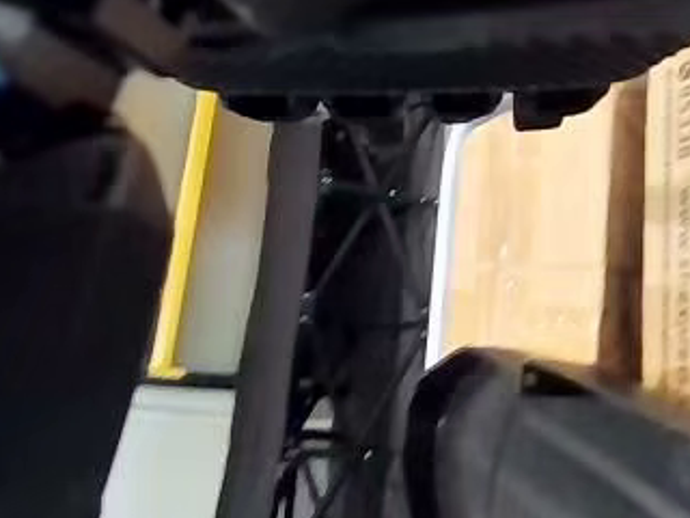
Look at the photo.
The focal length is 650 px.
Q: The spot at pixel [650, 203] or the spot at pixel [518, 72], which one's closer?
A: The spot at pixel [518, 72] is closest.
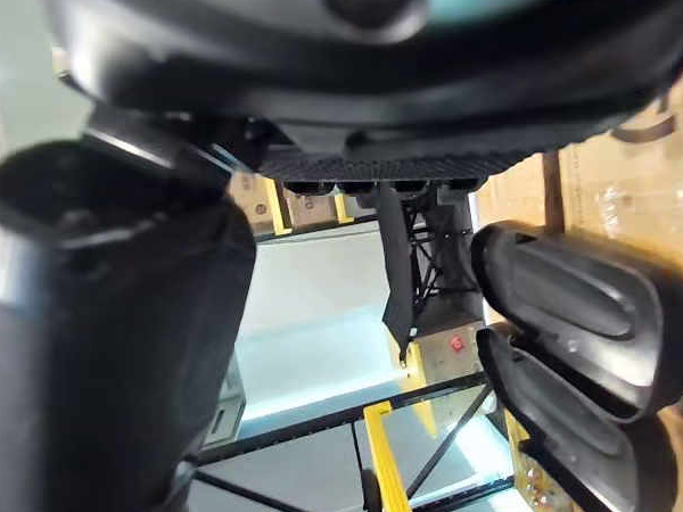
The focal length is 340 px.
Q: The spot at pixel [214, 234] or the spot at pixel [642, 397], which one's closer?
A: The spot at pixel [214, 234] is closest.
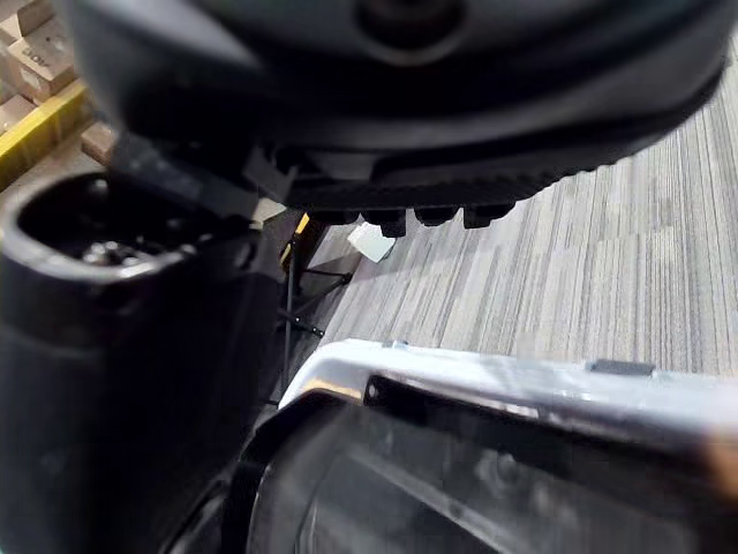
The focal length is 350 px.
Q: The spot at pixel [702, 463] or the spot at pixel [466, 425], which one's closer?
A: The spot at pixel [702, 463] is closest.
